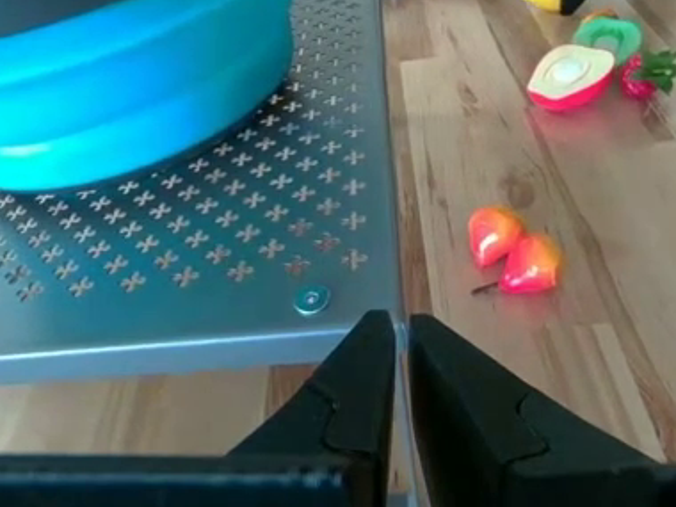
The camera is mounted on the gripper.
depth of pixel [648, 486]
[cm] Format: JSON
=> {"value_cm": 3.5}
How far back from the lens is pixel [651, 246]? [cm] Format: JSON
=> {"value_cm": 32.0}
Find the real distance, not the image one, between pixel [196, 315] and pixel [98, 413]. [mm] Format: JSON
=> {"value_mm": 187}
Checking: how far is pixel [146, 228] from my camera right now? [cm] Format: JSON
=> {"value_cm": 18.0}
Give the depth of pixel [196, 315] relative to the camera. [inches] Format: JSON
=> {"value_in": 5.9}
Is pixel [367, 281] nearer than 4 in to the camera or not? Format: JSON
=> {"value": false}
